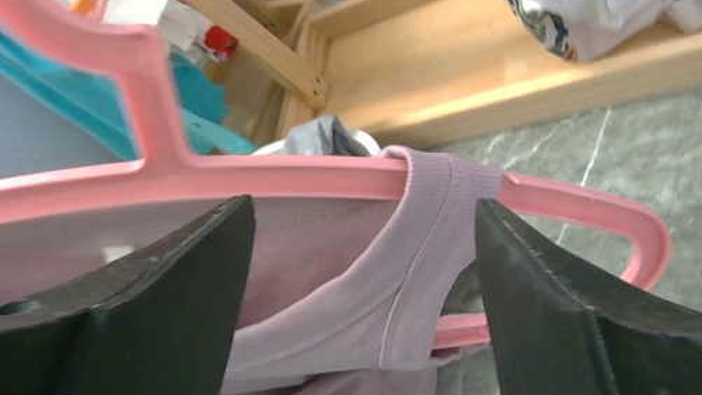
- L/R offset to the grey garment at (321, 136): Left 6 centimetres.
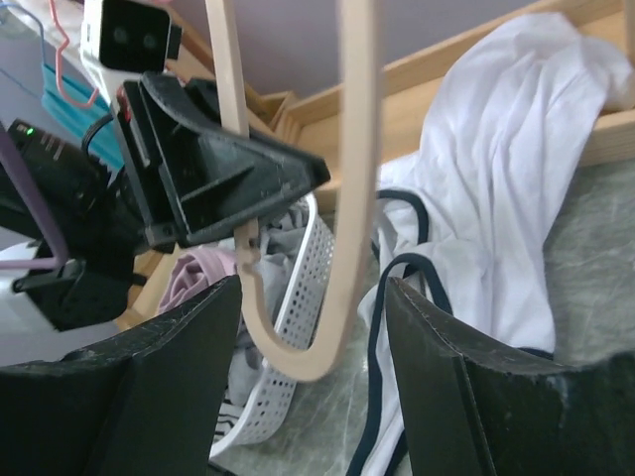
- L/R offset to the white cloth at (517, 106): Right 21 centimetres.
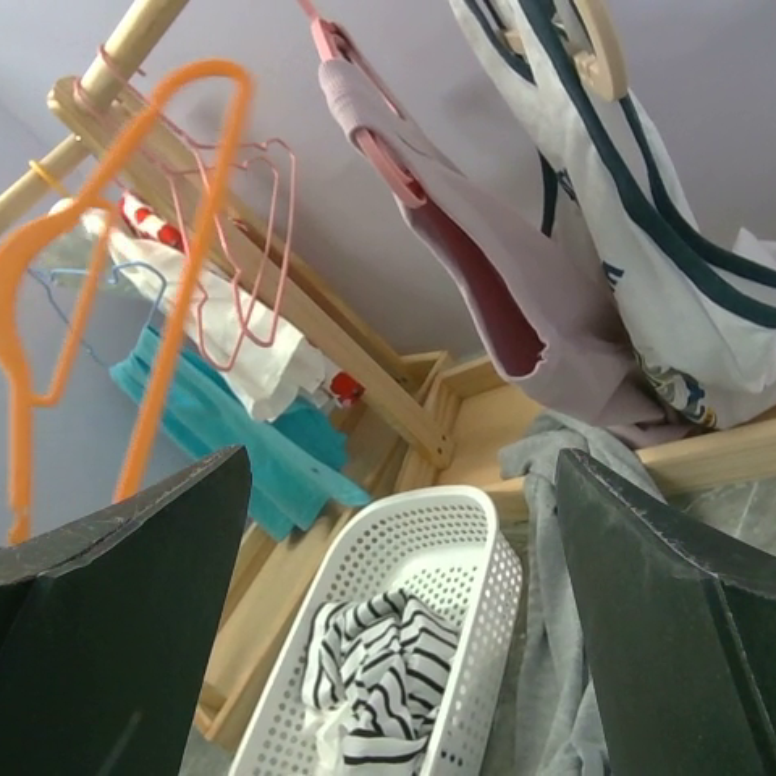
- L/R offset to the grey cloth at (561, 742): Right 11 centimetres.
